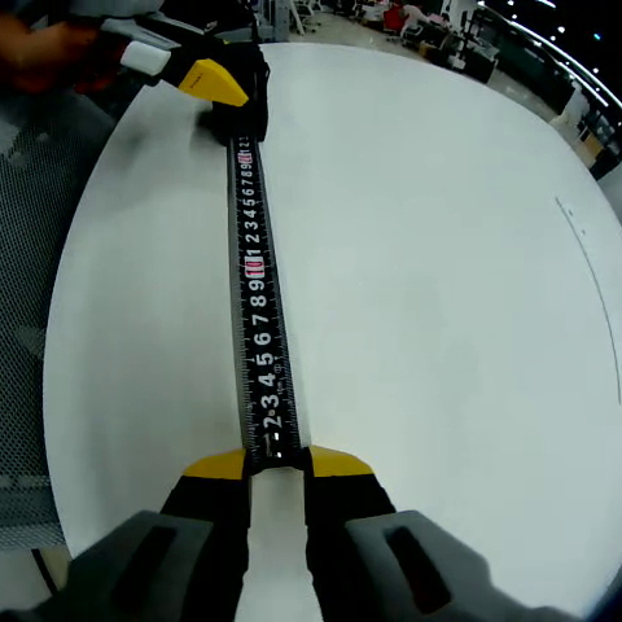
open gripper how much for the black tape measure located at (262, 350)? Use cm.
My estimate is 2.6 centimetres.
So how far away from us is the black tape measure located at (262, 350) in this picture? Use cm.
13.1 centimetres, roughly.
